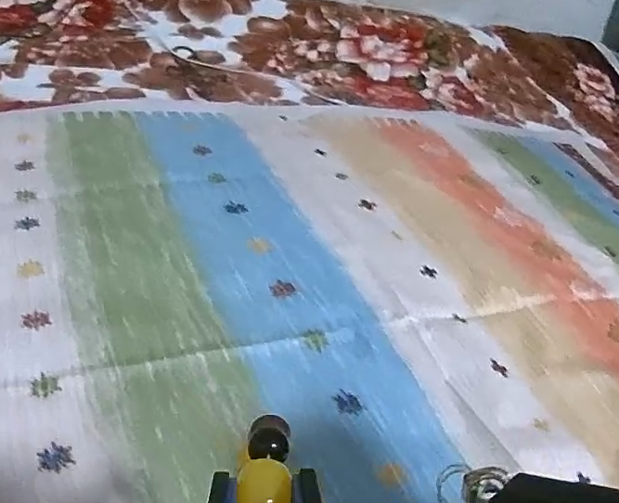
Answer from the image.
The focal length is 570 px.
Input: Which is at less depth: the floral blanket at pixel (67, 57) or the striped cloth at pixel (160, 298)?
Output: The striped cloth is closer.
